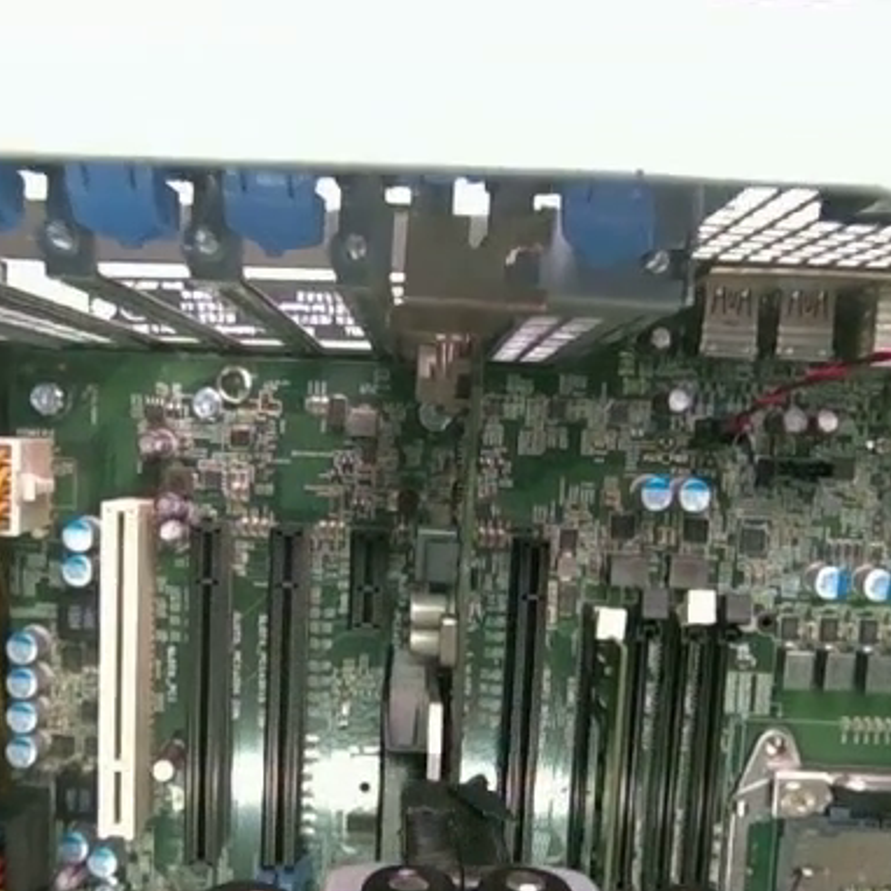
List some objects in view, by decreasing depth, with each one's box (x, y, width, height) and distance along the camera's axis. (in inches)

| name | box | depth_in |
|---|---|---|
| black memory slot | [184, 522, 49, 341] | 9.5 |
| black memory slot | [679, 627, 49, 257] | 9.4 |
| blue capacitor | [86, 844, 35, 35] | 9.4 |
| black memory slot | [261, 527, 49, 341] | 9.4 |
| blue capacitor | [5, 735, 35, 35] | 9.3 |
| blue capacitor | [61, 553, 35, 35] | 9.2 |
| blue capacitor | [61, 515, 39, 40] | 9.1 |
| black memory slot | [499, 536, 51, 327] | 9.0 |
| white expansion slot | [98, 499, 58, 341] | 9.0 |
| blue capacitor | [639, 476, 35, 37] | 8.9 |
| blue capacitor | [676, 476, 38, 39] | 8.9 |
| blue plastic clip | [222, 173, 105, 84] | 4.5 |
| blue plastic clip | [560, 182, 98, 86] | 4.5 |
| blue plastic clip | [54, 163, 126, 84] | 4.5 |

